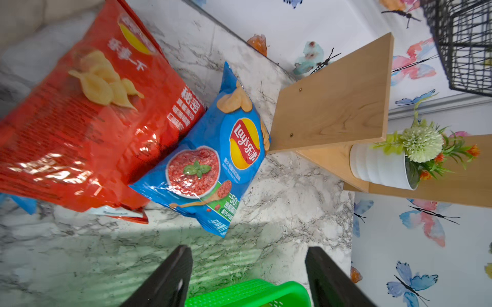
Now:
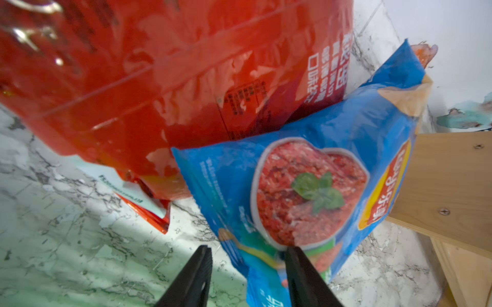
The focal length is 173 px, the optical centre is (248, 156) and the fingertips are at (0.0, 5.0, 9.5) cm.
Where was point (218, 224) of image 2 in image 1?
[167, 203]
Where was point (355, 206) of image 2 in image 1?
[219, 164]
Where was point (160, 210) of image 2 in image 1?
[138, 214]
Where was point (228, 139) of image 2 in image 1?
[151, 167]
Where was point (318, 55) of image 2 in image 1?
[171, 113]
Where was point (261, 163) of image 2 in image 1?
[166, 171]
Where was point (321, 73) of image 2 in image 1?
[179, 116]
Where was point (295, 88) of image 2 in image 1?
[169, 131]
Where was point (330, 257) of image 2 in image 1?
[224, 189]
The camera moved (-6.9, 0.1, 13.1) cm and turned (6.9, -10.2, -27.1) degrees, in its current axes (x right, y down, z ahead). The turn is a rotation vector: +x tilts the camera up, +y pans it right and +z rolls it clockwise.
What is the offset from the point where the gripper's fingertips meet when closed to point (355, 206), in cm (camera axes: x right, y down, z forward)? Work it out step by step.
In image 1: (219, 164)
Lens distortion: small
Without the rotation = (219, 164) rotated by (-6.9, 10.2, 27.1) degrees = (244, 177)
Shift in x = 244 − 355 = -111 px
Pixels from centre = 244 − 248 = -4 px
Depth = (focal length × move right − pixels from centre × move ahead) / shift = (173 × (-6.9) − (-4) × 13.1) / (-111) = (-1193.7 − (-52.4)) / (-111) = -1141.3 / (-111) = 10.3 cm
Right of the camera ≈ 6.4 cm
Down from the camera ≈ 2.8 cm
From the fingertips = (right, down, depth) − fingertips = (6.4, 2.8, 10.3) − (0.0, 5.0, 9.5) = (6.4, -2.2, 0.8) cm
Between the fingers? no
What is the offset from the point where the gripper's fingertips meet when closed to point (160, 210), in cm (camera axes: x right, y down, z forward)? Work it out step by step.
In image 1: (138, 214)
Lens distortion: small, but non-square pixels can throw off triangulation
Depth ≈ 11.0 cm
Right of the camera = (x − centre x) × depth / focal length = (160 − 248) × 11.0 / 173 = -5.6 cm
Down from the camera = (y − centre y) × depth / focal length = (210 − 156) × 11.0 / 173 = 3.4 cm
From the fingertips = (right, down, depth) − fingertips = (-5.6, 3.4, 11.0) − (0.0, 5.0, 9.5) = (-5.6, -1.6, 1.5) cm
Between the fingers? no
